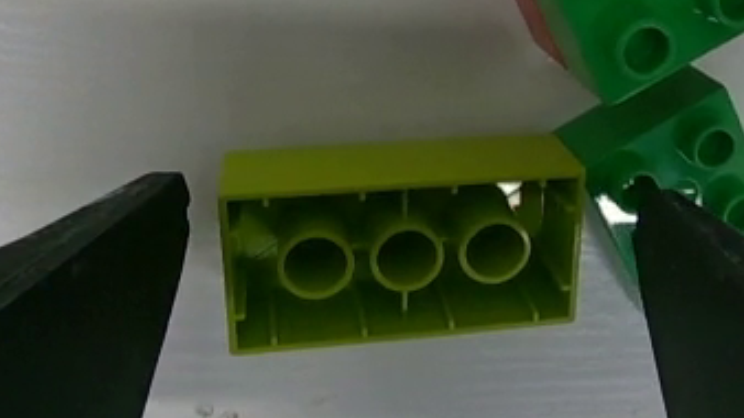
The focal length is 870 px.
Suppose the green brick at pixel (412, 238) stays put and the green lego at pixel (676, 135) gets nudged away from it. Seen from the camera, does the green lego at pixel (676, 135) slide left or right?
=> Right
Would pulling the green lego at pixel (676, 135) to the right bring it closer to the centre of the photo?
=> No
